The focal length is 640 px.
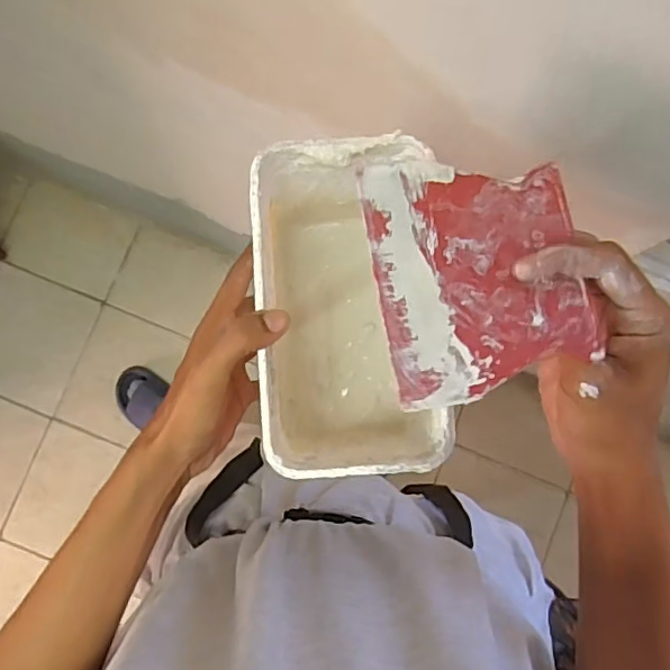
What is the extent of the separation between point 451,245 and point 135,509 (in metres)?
0.245

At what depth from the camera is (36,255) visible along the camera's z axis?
1575 millimetres

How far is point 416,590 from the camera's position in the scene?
0.365 metres

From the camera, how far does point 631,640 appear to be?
0.347 meters

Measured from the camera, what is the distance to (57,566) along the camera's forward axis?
0.373 meters

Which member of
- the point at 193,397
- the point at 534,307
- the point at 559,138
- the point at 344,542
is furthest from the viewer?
the point at 559,138

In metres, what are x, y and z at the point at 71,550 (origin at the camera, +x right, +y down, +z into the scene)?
(-0.156, 0.128, 0.375)

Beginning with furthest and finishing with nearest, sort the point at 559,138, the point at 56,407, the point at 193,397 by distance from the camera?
the point at 56,407 > the point at 559,138 > the point at 193,397

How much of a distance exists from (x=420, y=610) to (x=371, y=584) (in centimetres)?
3.6

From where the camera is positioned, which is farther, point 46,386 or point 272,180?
point 46,386

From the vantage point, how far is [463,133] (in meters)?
0.581

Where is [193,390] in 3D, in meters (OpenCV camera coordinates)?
(-0.083, 0.033, 0.373)

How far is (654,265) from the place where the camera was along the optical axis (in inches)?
31.01

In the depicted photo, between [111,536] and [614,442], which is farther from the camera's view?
[111,536]

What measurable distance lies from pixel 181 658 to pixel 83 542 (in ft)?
0.372

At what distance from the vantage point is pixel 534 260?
0.308 meters

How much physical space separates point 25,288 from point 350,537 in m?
1.402

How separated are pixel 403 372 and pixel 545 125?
0.327 meters

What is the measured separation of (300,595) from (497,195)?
9.48 inches

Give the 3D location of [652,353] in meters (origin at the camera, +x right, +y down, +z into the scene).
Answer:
(0.158, 0.009, 0.316)

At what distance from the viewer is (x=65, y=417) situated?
1.512 metres

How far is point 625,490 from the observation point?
0.343 m

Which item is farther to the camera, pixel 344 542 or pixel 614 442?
pixel 344 542
